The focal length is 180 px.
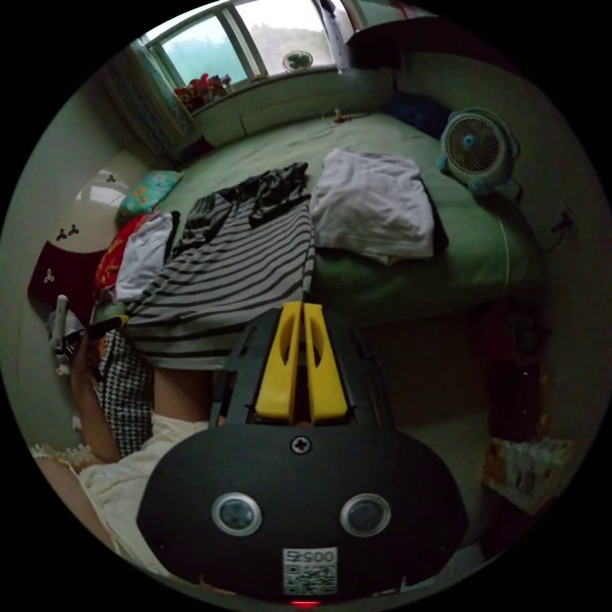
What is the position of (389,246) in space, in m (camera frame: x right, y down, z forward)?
(0.190, -0.149, 0.380)

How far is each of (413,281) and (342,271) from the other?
0.591 feet

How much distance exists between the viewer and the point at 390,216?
0.365 meters

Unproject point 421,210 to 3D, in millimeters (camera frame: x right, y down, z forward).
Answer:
(281, -246, 349)

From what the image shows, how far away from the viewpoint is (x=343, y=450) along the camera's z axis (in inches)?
1.69

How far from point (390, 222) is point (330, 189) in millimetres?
182

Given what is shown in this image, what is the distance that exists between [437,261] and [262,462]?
0.506 m

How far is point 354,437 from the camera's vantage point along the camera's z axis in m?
0.046

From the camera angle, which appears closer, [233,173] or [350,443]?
[350,443]

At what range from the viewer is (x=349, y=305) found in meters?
0.445

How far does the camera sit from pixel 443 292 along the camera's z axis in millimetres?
387

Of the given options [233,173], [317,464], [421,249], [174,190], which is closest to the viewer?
[317,464]

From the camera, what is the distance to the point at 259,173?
0.703 metres

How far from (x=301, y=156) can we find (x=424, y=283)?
815 millimetres

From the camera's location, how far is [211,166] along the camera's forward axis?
0.994m

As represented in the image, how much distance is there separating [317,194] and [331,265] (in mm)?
220

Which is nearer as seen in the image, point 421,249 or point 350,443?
point 350,443

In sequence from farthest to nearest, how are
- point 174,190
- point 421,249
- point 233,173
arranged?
point 174,190 > point 233,173 > point 421,249

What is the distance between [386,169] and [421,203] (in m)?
0.177

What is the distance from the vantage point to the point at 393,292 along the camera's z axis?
16.16 inches

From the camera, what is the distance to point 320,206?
420 mm

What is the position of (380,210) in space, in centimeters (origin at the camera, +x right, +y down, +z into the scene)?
(17.5, -23.8, 37.1)
